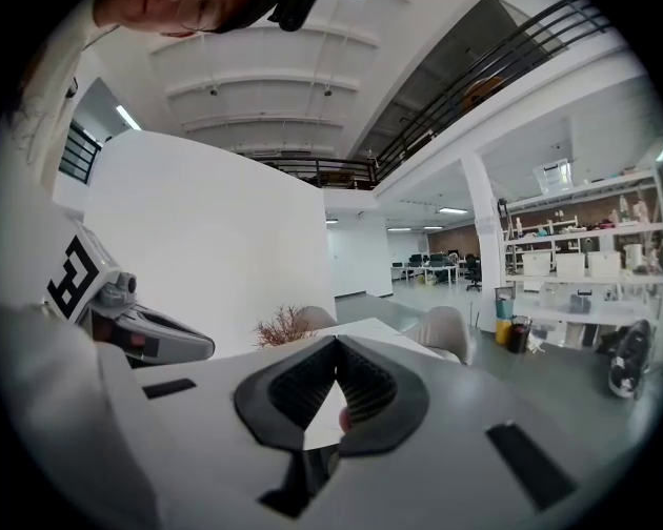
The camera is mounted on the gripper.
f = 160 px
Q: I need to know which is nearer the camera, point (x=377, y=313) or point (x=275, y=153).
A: Point (x=377, y=313)
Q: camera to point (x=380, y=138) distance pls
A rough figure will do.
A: 5.0 metres
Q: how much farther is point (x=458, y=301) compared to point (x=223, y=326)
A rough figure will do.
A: 1.9 metres
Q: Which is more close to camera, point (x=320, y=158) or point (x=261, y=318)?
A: Point (x=261, y=318)
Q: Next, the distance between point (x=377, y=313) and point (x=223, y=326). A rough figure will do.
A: 2.8 metres
